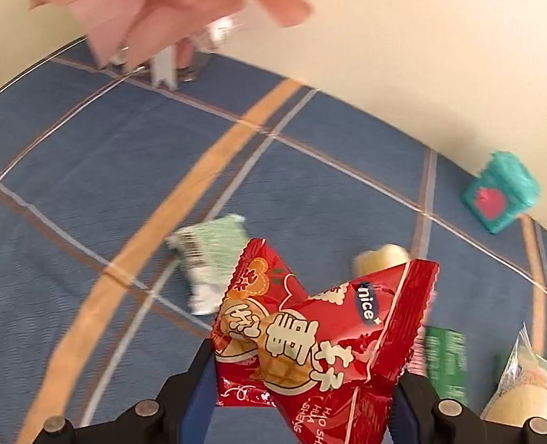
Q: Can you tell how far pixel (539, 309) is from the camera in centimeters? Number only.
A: 30.9
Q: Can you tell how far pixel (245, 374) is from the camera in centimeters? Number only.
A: 9.4
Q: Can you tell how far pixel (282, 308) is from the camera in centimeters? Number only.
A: 10.3
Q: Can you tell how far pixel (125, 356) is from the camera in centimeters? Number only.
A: 19.8
